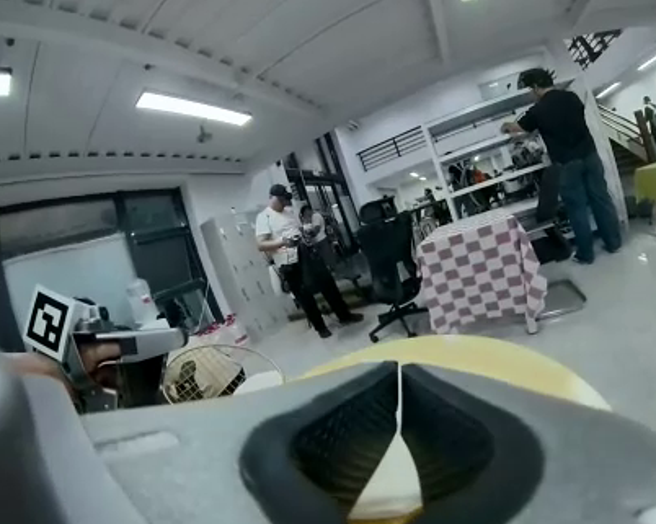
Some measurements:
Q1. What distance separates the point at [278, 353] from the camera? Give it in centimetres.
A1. Around 290.2 centimetres.

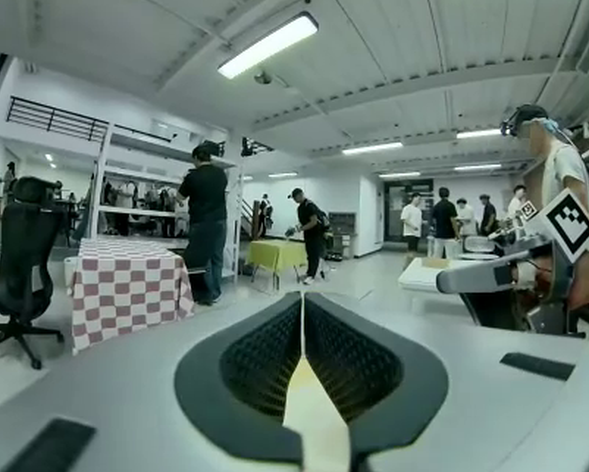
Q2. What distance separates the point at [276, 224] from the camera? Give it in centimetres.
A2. Around 605.3 centimetres.

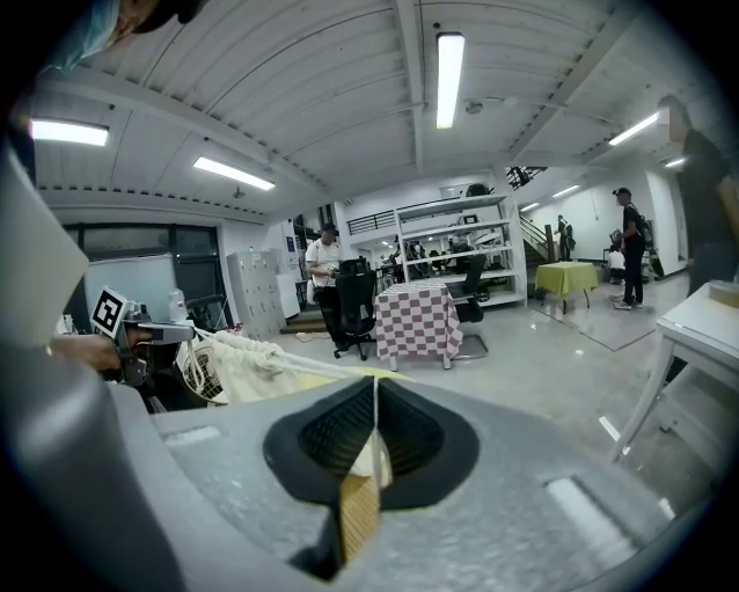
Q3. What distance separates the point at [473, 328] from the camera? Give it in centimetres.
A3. Around 213.1 centimetres.

